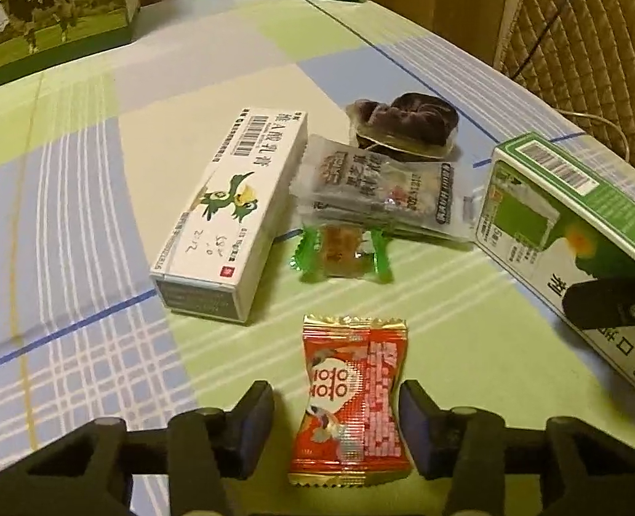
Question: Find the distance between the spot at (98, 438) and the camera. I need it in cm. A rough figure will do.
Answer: 8 cm

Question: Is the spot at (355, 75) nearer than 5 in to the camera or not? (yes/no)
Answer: no

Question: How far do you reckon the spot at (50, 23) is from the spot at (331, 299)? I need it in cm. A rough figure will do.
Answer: 40 cm

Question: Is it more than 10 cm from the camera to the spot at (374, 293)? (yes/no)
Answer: yes

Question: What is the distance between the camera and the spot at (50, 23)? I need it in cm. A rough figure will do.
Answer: 35 cm

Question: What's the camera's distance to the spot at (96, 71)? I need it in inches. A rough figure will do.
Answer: 14 in

